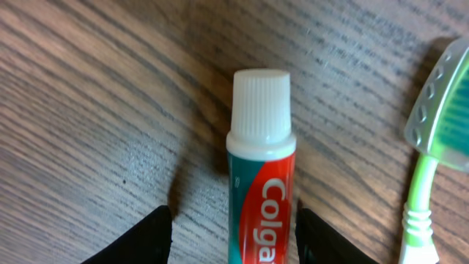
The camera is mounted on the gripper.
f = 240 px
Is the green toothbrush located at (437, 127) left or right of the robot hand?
right

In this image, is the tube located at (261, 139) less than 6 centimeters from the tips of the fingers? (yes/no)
Yes.

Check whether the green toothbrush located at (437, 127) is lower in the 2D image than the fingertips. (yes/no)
No.

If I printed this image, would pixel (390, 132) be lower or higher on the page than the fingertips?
Higher.

